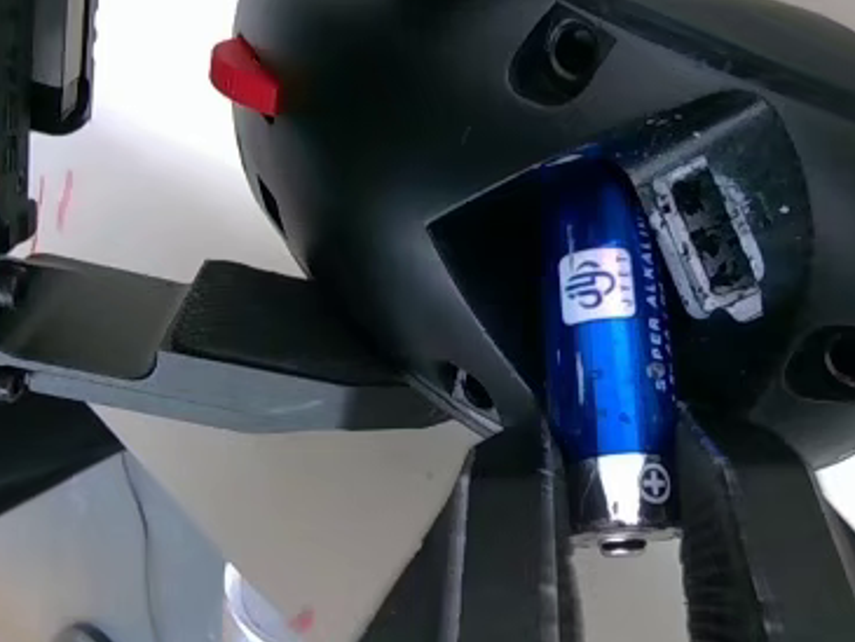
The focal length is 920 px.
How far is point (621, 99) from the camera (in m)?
0.089
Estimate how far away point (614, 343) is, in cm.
9.6
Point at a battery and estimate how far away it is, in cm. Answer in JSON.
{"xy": [605, 378], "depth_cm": 9.6}
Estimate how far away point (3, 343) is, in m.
0.111
